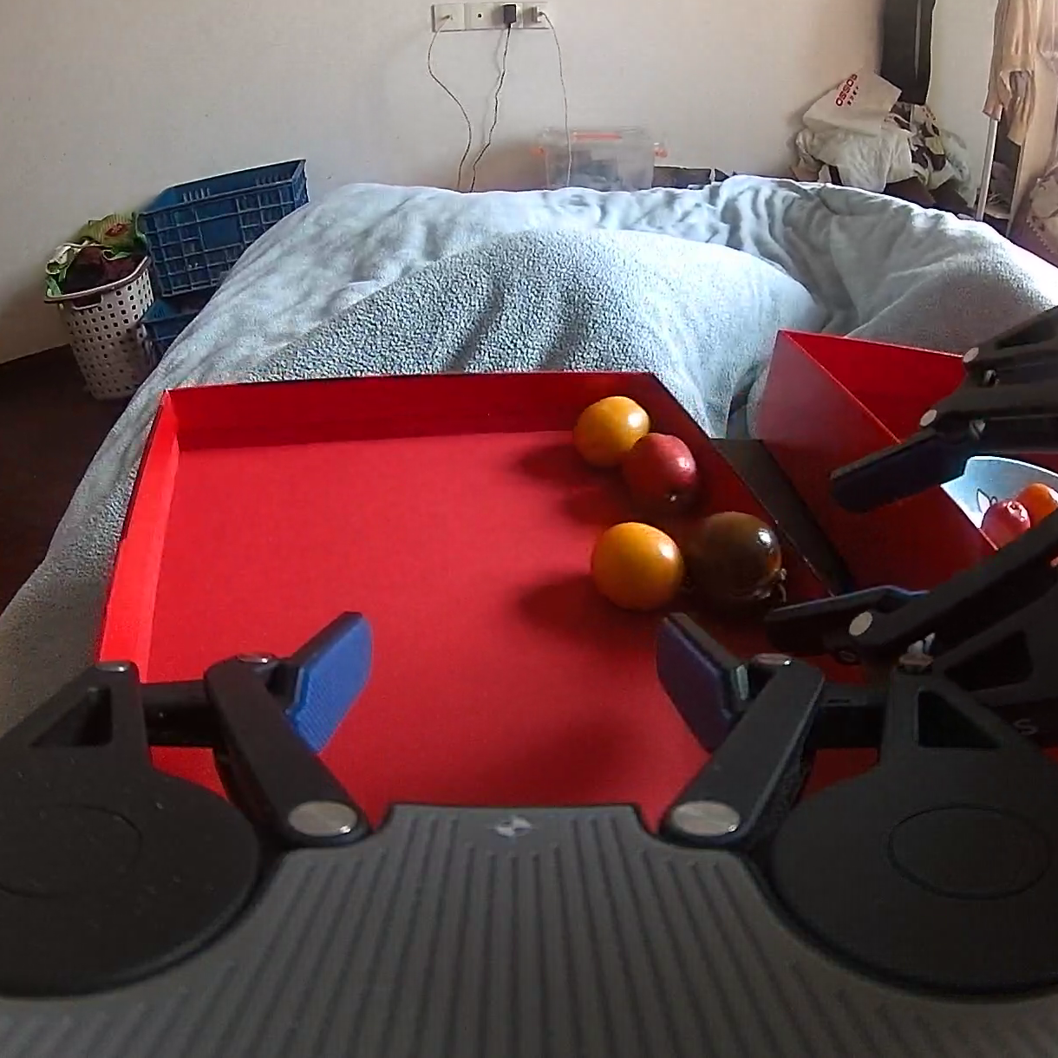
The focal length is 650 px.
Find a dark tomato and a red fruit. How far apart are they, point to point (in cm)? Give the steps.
Dark tomato: pixel (736, 558), depth ≈ 21.8 cm
Red fruit: pixel (661, 471), depth ≈ 27.0 cm
Offset across the image ≈ 3.5 cm
Depth offset = 27.0 - 21.8 = 5.2 cm
Straight-line distance = √(offset across the image² + depth offset²) = √(3.5² + 5.2²) = 6.3 cm
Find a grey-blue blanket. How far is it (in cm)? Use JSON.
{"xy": [561, 296], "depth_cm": 37.2}
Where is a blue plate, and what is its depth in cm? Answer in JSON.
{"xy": [977, 486], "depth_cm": 29.3}
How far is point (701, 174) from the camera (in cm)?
186.4
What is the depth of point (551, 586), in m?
0.24
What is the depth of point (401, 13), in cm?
148.8
